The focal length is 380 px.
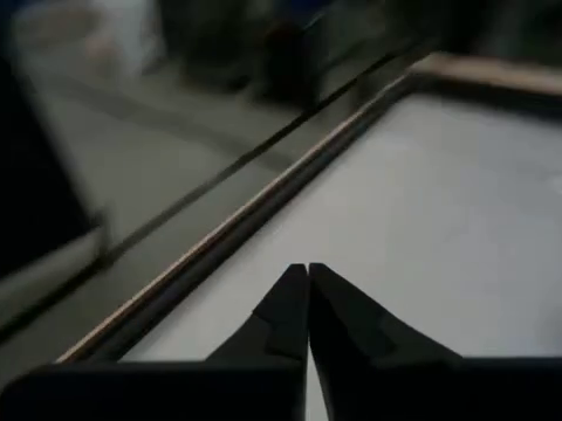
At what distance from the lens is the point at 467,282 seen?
31.1cm

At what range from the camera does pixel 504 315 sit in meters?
0.28

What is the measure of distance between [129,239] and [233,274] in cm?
147.8

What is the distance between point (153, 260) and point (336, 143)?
4.189 feet

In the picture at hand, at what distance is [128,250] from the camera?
1615mm

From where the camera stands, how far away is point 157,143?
91.53 inches

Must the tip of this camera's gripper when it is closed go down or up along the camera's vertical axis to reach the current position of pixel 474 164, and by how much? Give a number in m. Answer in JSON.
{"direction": "up", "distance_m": 0.073}

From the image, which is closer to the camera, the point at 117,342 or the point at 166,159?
the point at 117,342

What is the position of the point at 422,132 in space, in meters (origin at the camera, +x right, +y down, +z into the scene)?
(0.185, -0.102, 0.501)

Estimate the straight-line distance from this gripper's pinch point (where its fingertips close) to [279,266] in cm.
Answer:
23.1

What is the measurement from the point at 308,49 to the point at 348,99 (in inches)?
18.70

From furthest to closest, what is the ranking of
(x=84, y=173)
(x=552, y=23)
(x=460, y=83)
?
1. (x=552, y=23)
2. (x=84, y=173)
3. (x=460, y=83)

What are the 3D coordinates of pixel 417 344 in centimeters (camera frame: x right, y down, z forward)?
(2.2, 2.2, 6.2)

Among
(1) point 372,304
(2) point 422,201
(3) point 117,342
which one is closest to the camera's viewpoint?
(1) point 372,304

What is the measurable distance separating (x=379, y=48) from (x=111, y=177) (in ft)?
8.15

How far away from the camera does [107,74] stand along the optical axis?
11.034 feet

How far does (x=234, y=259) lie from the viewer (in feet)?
1.14

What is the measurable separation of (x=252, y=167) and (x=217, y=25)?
1308 mm

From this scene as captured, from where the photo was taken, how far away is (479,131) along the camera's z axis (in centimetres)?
49.3

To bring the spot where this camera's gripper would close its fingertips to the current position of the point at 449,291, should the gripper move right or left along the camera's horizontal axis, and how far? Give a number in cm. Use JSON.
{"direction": "right", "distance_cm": 12.7}

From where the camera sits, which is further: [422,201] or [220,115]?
[220,115]

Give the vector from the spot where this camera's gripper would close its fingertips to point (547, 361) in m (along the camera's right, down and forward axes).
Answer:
(0.017, -0.006, -0.074)

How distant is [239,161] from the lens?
2.10 m

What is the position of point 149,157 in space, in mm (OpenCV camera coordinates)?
(-768, -309, 2193)

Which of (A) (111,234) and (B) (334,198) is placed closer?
(B) (334,198)

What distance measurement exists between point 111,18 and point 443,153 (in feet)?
11.26

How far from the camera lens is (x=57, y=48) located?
3.92 metres
